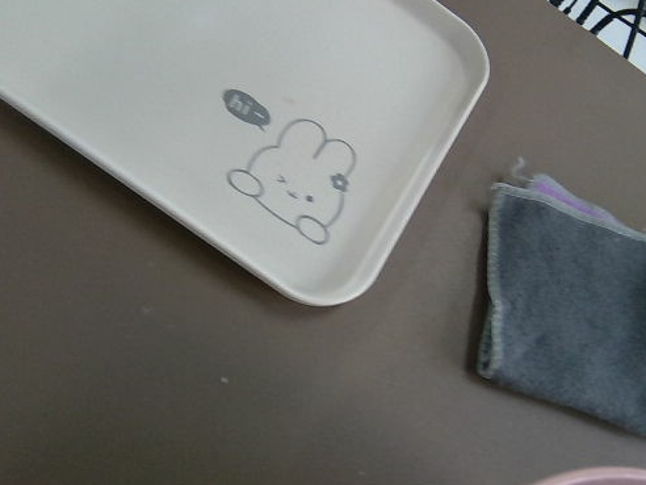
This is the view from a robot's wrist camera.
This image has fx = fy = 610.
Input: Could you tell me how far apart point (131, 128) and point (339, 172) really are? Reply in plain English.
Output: The Euclidean distance from point (131, 128) to point (339, 172) measures 11.0 centimeters.
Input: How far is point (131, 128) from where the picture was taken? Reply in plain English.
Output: Relative to the camera, point (131, 128) sits at a depth of 30.4 centimeters.
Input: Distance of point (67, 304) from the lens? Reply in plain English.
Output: Seen from the camera, point (67, 304) lies at a depth of 26.6 centimeters.
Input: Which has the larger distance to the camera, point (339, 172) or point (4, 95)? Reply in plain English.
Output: Depth comparison of point (339, 172) and point (4, 95): the farther is point (339, 172).
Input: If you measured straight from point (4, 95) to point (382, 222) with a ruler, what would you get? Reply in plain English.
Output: The distance of point (4, 95) from point (382, 222) is about 19.3 centimeters.
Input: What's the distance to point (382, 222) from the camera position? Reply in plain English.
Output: Point (382, 222) lies at roughly 32.4 centimeters from the camera.
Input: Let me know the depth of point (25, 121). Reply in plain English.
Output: The scene depth at point (25, 121) is 28.9 centimeters.
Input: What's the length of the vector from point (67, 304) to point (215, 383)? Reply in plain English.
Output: The 3D distance between point (67, 304) and point (215, 383) comes to 7.3 centimeters.
